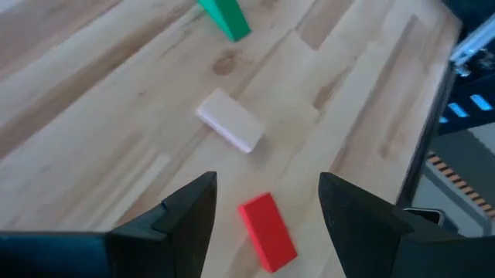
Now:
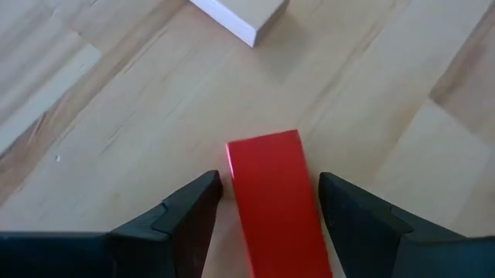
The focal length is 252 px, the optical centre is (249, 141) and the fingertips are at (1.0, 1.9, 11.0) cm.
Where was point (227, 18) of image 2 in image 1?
[235, 141]
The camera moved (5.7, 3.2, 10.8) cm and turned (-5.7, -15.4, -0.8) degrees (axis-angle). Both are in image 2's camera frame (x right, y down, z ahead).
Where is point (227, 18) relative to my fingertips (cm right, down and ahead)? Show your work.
Match in image 1: (235, 141)
Lens distortion: small
With the camera's turn undone = (235, 141) rotated by (5.7, 15.4, 0.8) degrees = (304, 116)
Shift in y = 116 − 18 = 98 px
Pixels from centre = 116 − 141 = -25 px
Depth = (focal length × move down − pixels from centre × move ahead) / shift = (252 × 3.2 − (-25) × 10.8) / 98 = (806.4 − (-270)) / 98 = 1076.4 / 98 = 11.0 cm
Right of the camera = (x − centre x) × depth / focal length = (227 − 249) × 11.0 / 252 = -1.0 cm
Down from the camera = (y − centre y) × depth / focal length = (18 − 141) × 11.0 / 252 = -5.4 cm
Offset = (right, down, depth) − fingertips = (-1.0, -5.4, 11.0) − (1.0, 1.9, 11.0) = (-2.0, -7.3, 0.0) cm
Would closing now pinch that exact spot? no
